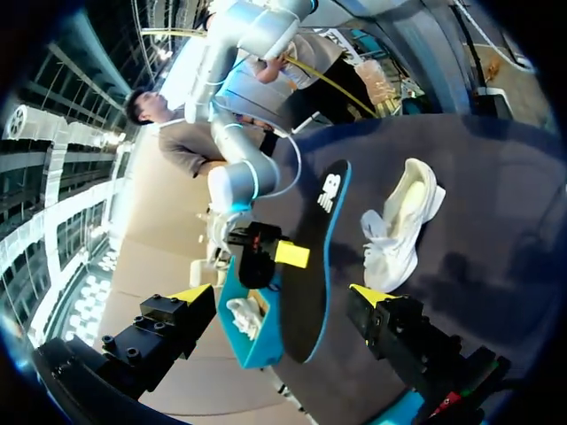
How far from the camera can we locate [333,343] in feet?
1.354

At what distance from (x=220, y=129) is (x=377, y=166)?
47.7 cm

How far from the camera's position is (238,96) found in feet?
5.822

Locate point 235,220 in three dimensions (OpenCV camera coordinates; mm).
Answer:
(-94, 7, 368)

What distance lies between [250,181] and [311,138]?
500mm

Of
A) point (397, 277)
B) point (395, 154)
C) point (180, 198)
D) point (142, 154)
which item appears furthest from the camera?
point (180, 198)

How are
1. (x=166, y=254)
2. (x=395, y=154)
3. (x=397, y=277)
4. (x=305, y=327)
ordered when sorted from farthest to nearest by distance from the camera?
1. (x=166, y=254)
2. (x=395, y=154)
3. (x=397, y=277)
4. (x=305, y=327)

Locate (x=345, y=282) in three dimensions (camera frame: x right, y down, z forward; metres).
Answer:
(0.168, 0.174, 0.459)

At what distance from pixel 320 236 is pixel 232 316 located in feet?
2.393

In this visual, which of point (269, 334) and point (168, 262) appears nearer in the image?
point (269, 334)

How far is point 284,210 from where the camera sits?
80.1 centimetres

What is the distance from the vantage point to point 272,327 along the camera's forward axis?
48.1 cm

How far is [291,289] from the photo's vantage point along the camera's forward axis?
21.8cm

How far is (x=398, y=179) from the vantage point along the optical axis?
40.7 centimetres

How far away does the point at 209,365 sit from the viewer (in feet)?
4.455

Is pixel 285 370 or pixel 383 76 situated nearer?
pixel 285 370

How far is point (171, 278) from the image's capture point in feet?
6.970

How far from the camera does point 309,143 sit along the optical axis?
0.793 m

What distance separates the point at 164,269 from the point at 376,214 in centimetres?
267.1

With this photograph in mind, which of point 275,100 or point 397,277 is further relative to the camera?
point 275,100

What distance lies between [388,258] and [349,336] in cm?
24.1

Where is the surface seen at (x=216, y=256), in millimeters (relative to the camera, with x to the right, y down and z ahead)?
(-672, 407, 1819)

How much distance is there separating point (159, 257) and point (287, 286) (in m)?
2.704
